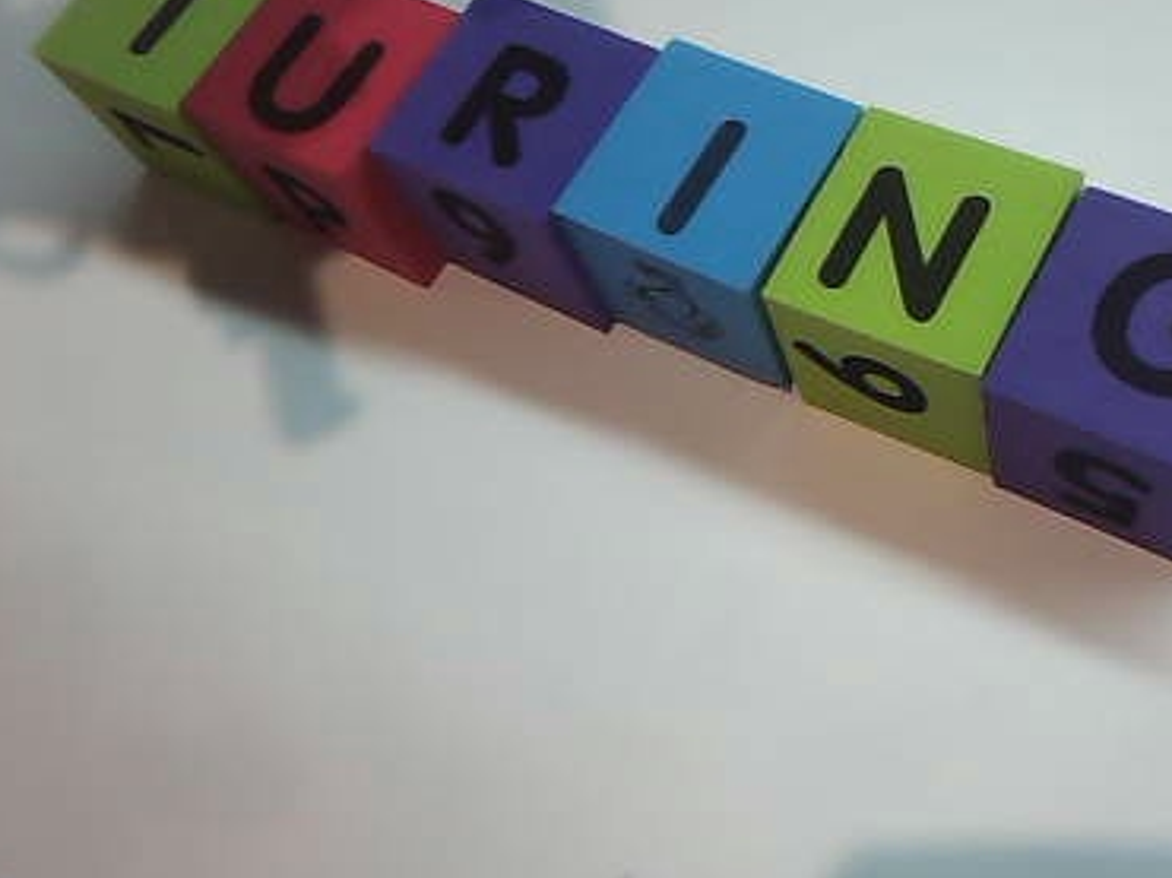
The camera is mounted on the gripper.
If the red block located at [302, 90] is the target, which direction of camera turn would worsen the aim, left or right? right
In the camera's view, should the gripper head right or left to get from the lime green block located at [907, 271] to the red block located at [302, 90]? left
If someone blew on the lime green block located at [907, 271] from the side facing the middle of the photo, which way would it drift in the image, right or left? right
